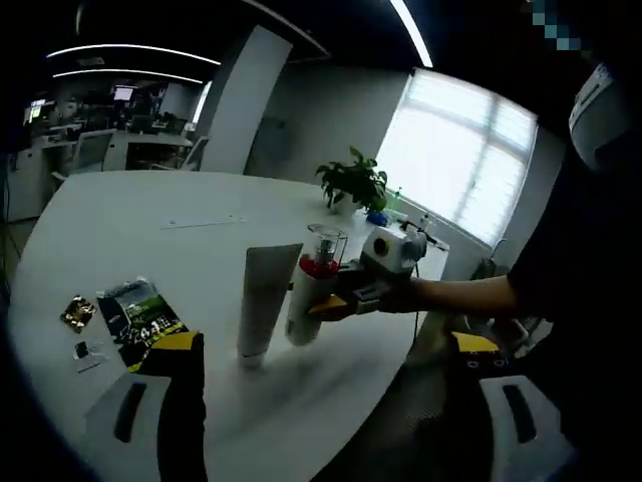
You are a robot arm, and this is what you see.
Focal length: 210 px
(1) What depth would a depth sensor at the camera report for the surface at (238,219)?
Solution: About 0.63 meters.
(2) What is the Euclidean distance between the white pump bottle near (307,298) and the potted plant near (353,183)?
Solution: About 0.88 meters.
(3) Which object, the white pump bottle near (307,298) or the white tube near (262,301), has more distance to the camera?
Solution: The white pump bottle.
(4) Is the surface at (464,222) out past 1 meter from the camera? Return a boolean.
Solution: True
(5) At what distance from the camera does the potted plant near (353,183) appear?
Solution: About 1.02 meters.
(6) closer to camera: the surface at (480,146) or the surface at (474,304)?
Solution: The surface at (474,304).
